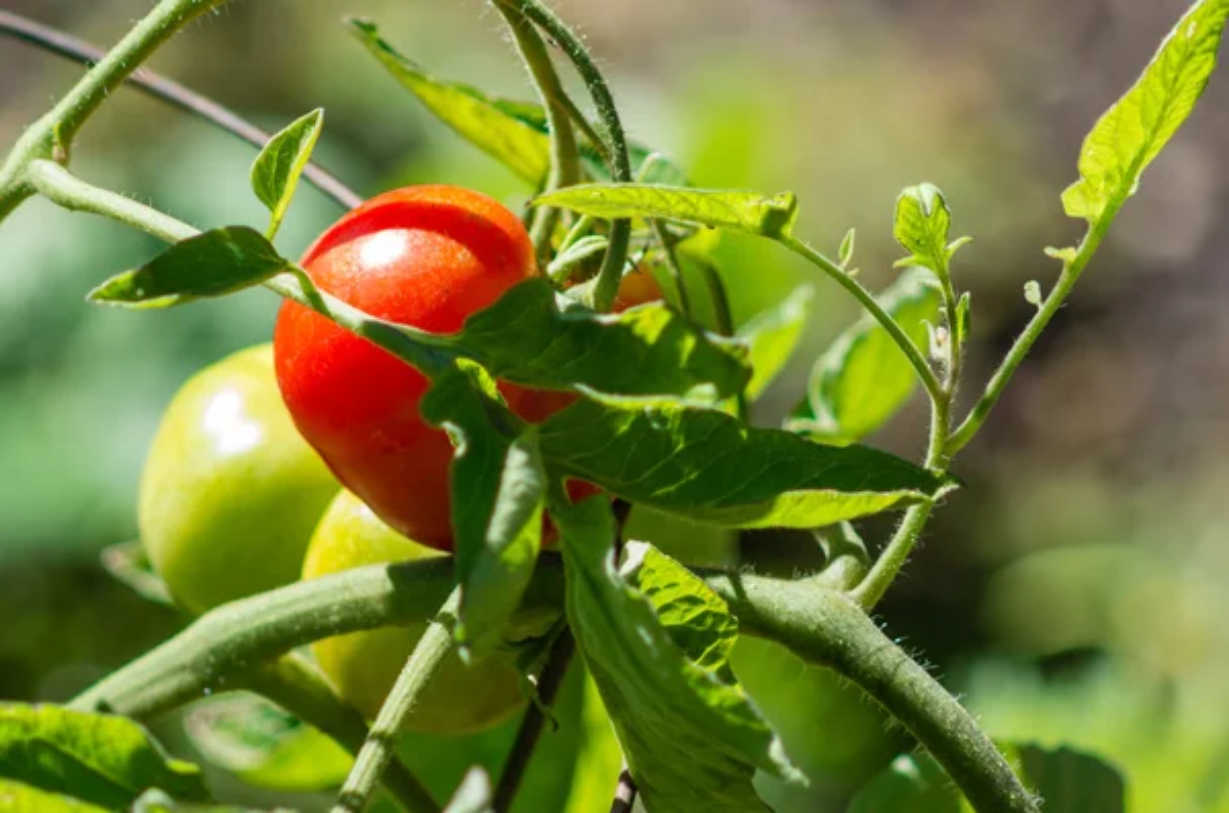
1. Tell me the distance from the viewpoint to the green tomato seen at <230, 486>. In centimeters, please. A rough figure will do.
51
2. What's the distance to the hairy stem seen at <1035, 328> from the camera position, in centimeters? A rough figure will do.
41
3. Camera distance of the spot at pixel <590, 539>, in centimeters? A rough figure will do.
36
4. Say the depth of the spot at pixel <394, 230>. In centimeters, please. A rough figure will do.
42
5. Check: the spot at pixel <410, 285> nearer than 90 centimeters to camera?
Yes
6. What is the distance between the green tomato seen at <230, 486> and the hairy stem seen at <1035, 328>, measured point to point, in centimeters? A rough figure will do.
19
